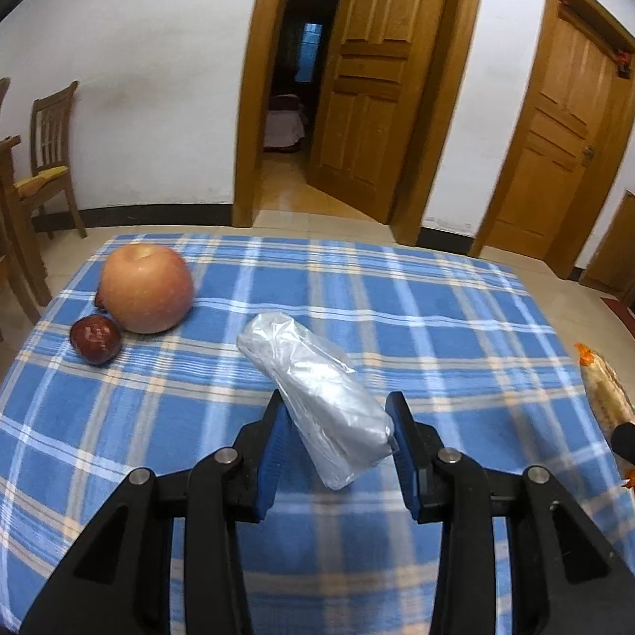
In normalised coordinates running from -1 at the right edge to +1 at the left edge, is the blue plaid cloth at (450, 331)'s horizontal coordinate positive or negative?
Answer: negative
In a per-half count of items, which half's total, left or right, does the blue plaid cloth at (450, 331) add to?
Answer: right
